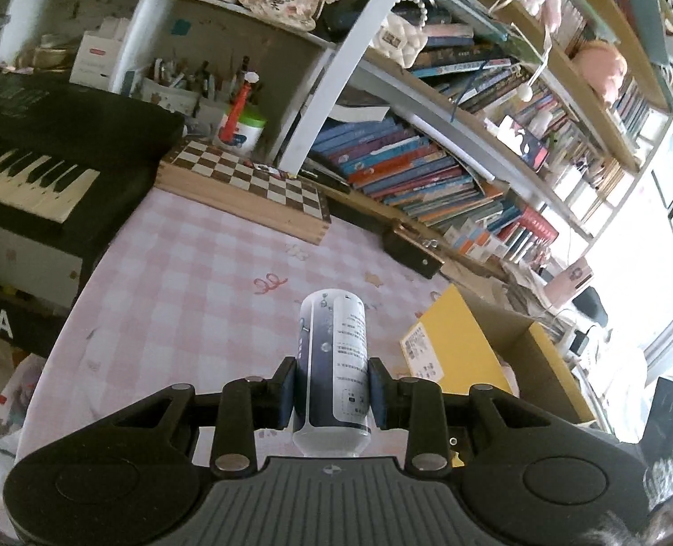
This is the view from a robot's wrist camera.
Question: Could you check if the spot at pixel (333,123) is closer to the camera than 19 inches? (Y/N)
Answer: N

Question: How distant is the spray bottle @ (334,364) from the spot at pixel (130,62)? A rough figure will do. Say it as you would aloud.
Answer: Twenty-nine inches

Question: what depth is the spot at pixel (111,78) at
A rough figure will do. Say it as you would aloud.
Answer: Nineteen inches

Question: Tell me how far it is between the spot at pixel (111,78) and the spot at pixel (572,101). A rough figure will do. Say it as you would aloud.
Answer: Forty-four inches

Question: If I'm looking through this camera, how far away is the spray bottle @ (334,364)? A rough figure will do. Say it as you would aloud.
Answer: Five inches

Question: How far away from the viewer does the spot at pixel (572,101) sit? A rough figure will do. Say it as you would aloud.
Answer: Twenty-six inches

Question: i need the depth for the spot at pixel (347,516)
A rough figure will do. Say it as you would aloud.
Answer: Two inches

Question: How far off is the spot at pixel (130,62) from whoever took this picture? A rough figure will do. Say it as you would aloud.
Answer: Nineteen inches

